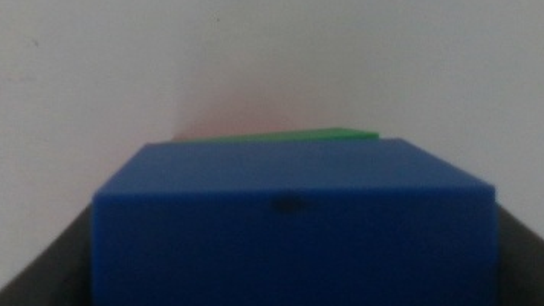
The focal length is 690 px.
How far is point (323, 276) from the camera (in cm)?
9.5
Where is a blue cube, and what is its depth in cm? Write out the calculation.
Position in the image: (315, 240)
Edge pixels: (92, 240), (495, 240)
Span in pixels = 495 - 92 = 403 px
True span ≈ 5.5 cm
Distance = focal length × true span / span in pixels = 690 × 5.5 / 403 = 9.4 cm
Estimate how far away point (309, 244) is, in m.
0.095
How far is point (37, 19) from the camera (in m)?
0.238
